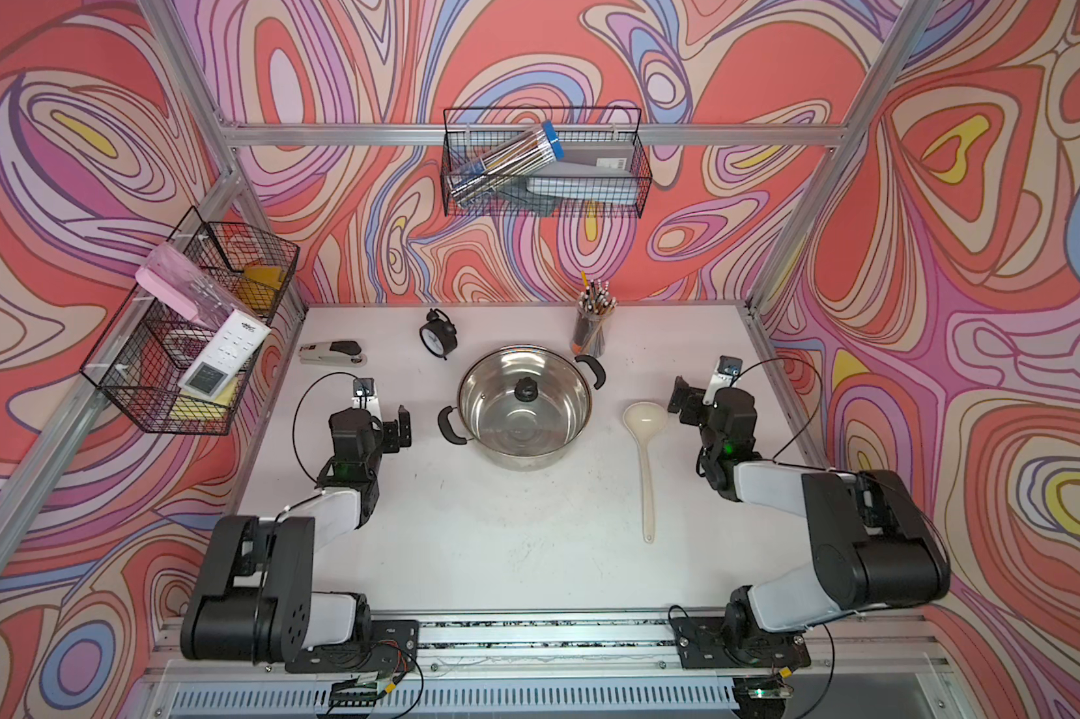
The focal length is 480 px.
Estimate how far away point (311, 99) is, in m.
0.876
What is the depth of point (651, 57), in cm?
83.8
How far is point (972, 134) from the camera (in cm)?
67.9
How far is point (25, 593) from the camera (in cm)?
54.8
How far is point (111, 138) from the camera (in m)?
0.678
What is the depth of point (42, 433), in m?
0.567
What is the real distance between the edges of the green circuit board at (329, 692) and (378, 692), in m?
0.075
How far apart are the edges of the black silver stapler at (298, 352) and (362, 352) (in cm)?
15.2
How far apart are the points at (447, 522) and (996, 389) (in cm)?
86.0
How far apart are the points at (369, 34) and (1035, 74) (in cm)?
93.8
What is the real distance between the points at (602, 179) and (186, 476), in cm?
91.4
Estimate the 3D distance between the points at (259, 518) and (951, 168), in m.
1.042
